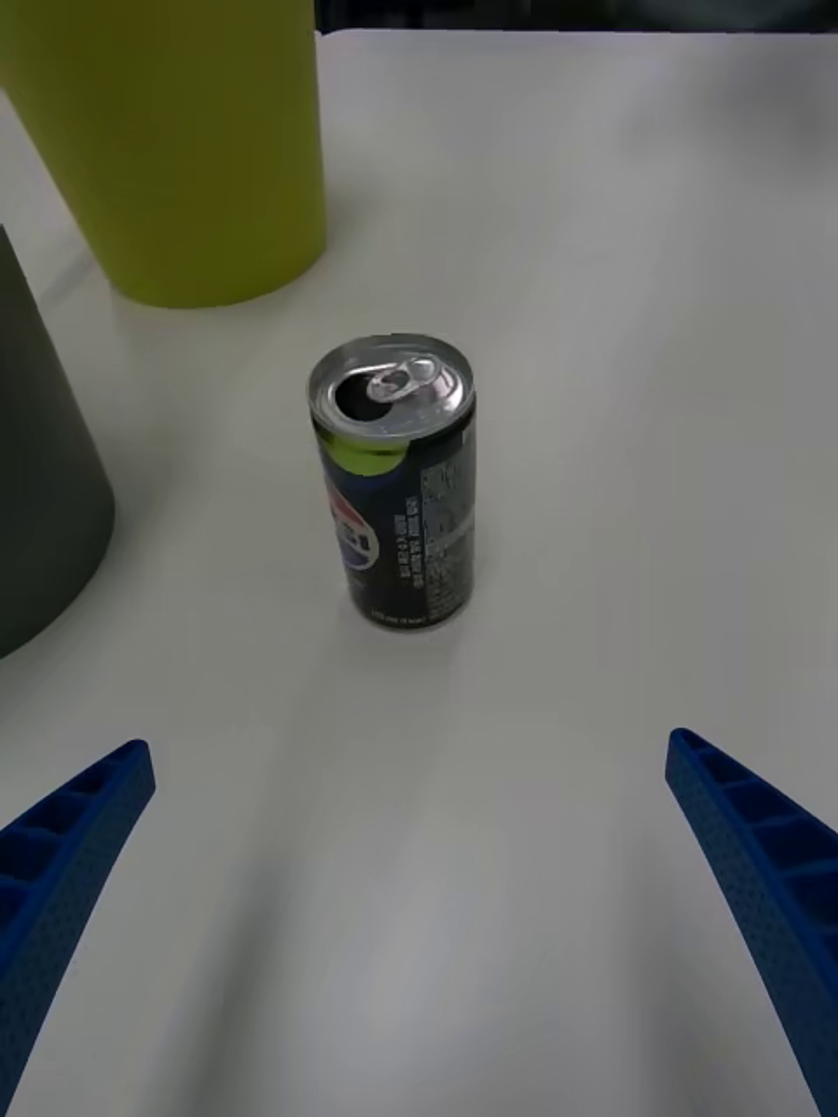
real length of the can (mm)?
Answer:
Estimated 112 mm.
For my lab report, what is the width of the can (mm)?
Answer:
49 mm
